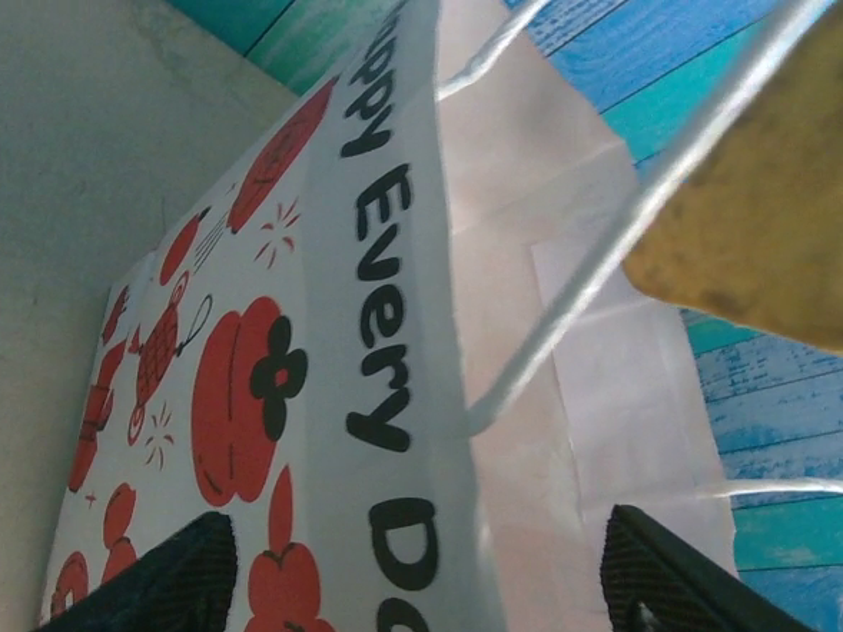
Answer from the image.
### Which way to the matt printed paper bag at (x=275, y=389) from the tool tip, left or right? Return JSON.
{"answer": "left"}

### How far ahead along the tool axis is the matt printed paper bag at (x=275, y=389) from the TCP, in mm? Return JSON.
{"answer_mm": 35}

### How much do I need to move up or down, in my own frame, to center the gripper on the matt printed paper bag at (x=275, y=389), in mm? Return JSON. Use signs: + is down.
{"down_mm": -8}

